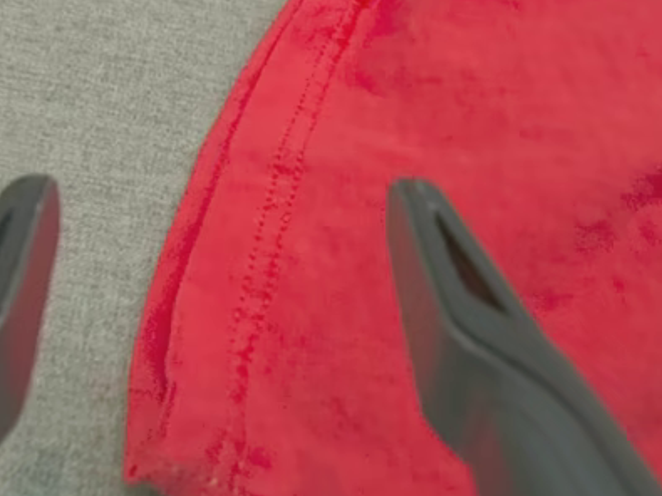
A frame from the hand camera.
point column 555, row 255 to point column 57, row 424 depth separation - 4 cm.
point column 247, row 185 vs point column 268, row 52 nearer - Point column 247, row 185.
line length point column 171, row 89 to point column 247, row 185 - 4 cm.
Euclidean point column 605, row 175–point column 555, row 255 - 2 cm.
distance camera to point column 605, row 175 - 18 cm.
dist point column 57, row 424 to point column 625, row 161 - 13 cm.
